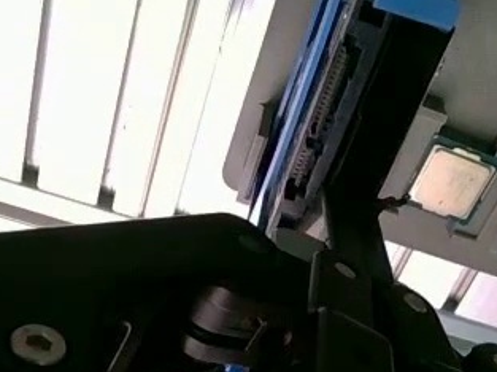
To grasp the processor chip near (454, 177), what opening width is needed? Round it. 3 cm
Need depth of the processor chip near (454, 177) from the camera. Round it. 29 cm
